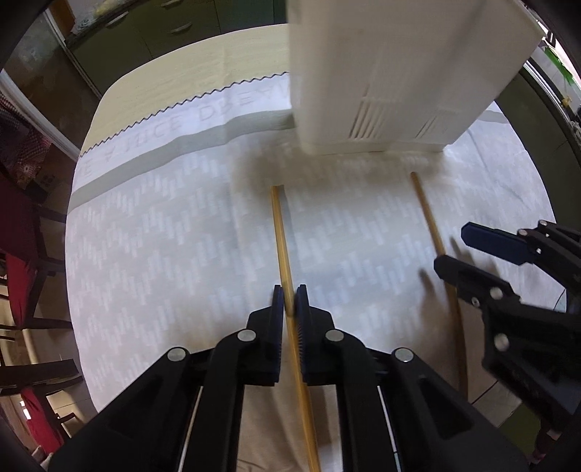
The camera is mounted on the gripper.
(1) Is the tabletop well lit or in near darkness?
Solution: Well lit, with soft shadows
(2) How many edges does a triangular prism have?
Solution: Nine
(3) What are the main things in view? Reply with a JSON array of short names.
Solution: ["white slotted container", "two thin wooden sticks", "black gripper", "table with a pale covering", "dark chairs with red parts", "green cabinets"]
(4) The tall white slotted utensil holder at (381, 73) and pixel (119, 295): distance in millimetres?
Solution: 212 millimetres
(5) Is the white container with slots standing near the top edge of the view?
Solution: Yes, it is.
